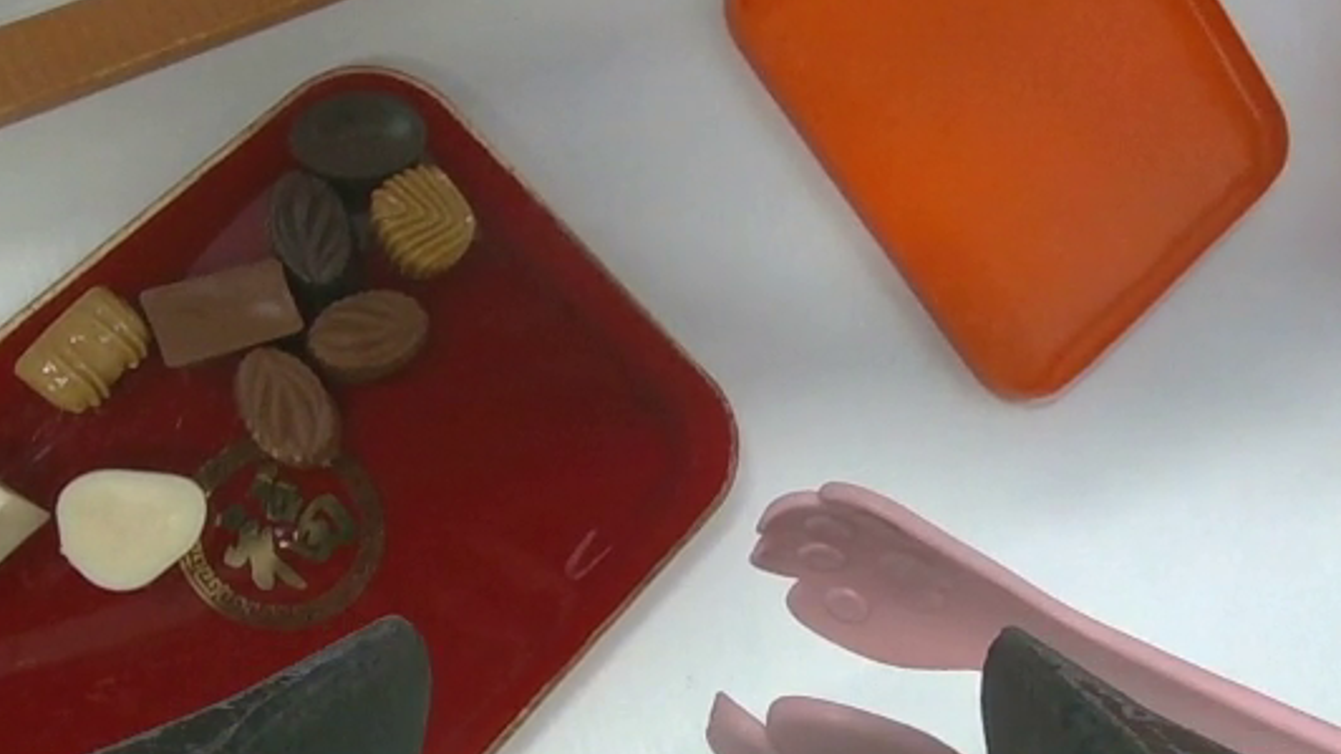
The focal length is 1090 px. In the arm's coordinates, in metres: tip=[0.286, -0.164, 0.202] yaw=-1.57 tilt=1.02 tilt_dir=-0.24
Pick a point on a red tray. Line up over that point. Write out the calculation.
Red tray: pixel (535, 455)
Spot straight below the gripper: (493, 620)
Offset right in the picture ≈ 0.011 m
Offset up in the picture ≈ 0.051 m
Picture right, in the arm's axes = (cos(yaw), sin(yaw)) = (cos(-1.57), sin(-1.57)) = (0.001, -1.000)
Picture up, in the arm's axes = (-sin(yaw), cos(yaw)) = (1.000, 0.001)
Move = offset right · picture right + offset up · picture up = 0.011 · (0.001, -1.000) + 0.051 · (1.000, 0.001) = (0.051, -0.011) m
Target = tip + move = (0.286, -0.164) + (0.051, -0.011) = (0.337, -0.175) m
Distance to move = √(0.051² + (-0.011)²) = 0.052 m
Lined up before the move (within 0.02 m)? 0.052 ≥ 0.02, so no
